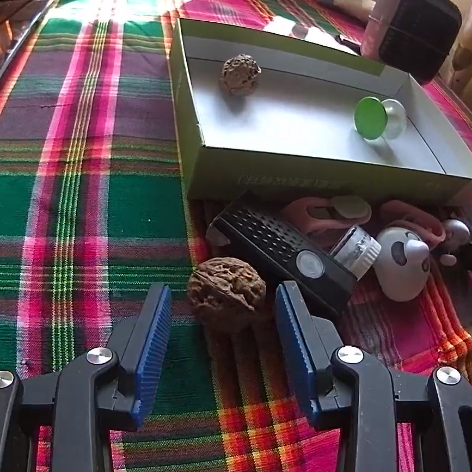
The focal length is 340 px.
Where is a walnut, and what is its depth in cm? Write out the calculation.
Pixel: (224, 288)
Opposite edges: (209, 259), (243, 328)
Size in pixels = √((243 - 209)² + (328 - 259)²) = 77 px
True size ≈ 2.9 cm
Distance = focal length · true size / size in pixels = 340 · 2.9 / 77 = 12.8 cm
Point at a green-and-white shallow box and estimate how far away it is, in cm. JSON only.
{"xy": [284, 141], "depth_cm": 21.4}
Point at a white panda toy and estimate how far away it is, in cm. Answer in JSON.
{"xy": [403, 262], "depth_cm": 15.4}
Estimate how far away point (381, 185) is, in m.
0.180
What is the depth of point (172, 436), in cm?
10.0
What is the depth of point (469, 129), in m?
0.368
